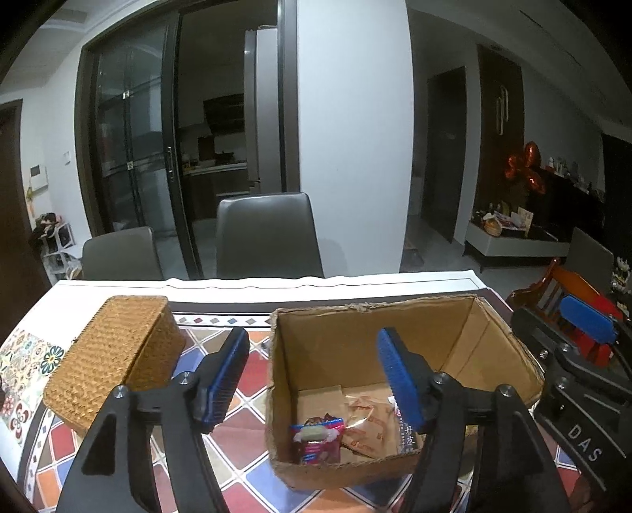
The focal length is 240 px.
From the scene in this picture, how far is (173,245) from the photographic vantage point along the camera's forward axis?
4.766ft

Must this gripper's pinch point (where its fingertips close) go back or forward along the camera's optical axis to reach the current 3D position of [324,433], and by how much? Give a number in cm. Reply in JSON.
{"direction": "forward", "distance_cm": 7.4}

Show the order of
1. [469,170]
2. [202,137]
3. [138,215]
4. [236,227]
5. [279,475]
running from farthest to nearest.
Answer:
1. [202,137]
2. [469,170]
3. [138,215]
4. [236,227]
5. [279,475]

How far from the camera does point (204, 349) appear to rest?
36.9 cm

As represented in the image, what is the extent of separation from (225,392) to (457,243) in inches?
112.39

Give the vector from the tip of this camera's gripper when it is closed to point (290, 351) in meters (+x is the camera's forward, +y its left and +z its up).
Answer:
(0.121, 0.025, -0.056)

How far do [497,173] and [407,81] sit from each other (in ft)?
5.29

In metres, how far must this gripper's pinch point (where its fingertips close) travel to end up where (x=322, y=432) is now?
0.15

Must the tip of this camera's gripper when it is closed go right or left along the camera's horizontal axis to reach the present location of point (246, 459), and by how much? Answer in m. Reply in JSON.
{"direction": "left", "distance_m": 0.079}

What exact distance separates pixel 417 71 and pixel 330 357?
3.83 meters

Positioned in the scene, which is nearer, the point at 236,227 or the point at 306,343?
the point at 306,343

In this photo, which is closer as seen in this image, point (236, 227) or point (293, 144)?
point (236, 227)

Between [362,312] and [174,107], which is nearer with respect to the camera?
[362,312]

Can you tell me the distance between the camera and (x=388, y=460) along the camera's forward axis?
105 mm

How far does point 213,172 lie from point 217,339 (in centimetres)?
316.8

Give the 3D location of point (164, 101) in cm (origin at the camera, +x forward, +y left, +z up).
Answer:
(95.2, 85.6, 96.2)

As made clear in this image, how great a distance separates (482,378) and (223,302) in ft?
1.58

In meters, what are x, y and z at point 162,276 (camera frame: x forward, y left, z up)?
(0.656, 0.469, -0.024)

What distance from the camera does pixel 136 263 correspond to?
24.61 inches

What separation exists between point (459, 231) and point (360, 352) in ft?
8.62

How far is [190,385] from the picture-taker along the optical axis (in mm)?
69

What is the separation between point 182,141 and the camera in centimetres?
290.3

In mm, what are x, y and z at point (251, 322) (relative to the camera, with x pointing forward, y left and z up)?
(433, 115, -102)

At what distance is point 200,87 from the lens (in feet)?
7.83

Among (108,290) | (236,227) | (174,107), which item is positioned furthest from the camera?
(174,107)

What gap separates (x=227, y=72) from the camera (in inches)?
91.38

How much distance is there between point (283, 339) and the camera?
0.24m
